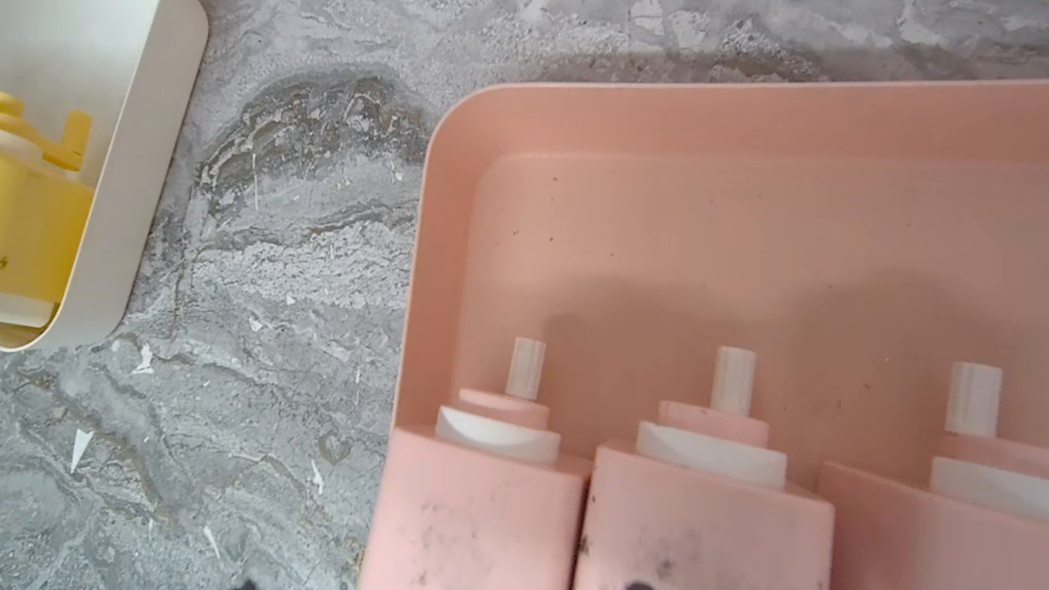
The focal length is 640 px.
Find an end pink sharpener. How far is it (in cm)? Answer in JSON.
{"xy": [475, 518], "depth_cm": 15.8}
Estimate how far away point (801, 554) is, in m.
0.137
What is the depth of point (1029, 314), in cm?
19.7
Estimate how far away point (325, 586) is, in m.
0.249
